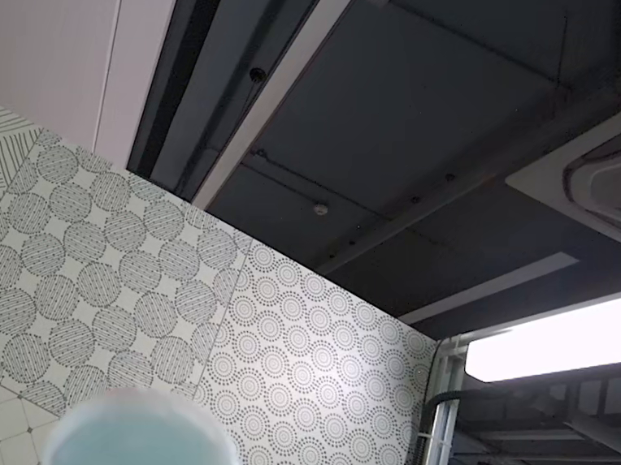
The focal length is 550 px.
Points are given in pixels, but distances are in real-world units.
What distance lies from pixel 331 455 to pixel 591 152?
6.178 ft

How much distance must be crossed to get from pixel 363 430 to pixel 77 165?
0.557 m

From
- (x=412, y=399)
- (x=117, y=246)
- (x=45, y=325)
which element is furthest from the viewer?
(x=412, y=399)

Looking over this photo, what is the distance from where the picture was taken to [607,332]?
0.706 m

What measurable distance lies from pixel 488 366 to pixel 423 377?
4.96 inches

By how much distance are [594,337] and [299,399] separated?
34.5 cm

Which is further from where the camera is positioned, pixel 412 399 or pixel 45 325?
pixel 412 399

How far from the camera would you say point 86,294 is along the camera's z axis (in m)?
0.719

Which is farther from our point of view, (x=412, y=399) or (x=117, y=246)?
(x=412, y=399)

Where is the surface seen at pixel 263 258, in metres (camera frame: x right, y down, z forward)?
(-0.078, 0.037, 0.865)

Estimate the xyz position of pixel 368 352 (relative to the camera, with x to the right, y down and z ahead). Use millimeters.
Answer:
(74, 169, 897)

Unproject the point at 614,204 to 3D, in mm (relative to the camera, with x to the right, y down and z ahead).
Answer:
(1057, -99, 2503)

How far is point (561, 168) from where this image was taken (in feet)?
8.125

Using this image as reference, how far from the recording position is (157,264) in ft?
2.566

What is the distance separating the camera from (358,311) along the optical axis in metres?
0.913

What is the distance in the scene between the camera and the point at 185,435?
67 millimetres

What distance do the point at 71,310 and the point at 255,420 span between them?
0.961ft

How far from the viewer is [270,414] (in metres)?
0.791

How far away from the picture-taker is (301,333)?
855 mm

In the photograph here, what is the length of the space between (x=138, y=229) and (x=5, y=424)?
1.038 feet

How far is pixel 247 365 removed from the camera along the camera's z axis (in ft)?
2.614

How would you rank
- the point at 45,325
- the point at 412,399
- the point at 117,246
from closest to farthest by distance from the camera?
the point at 45,325 < the point at 117,246 < the point at 412,399
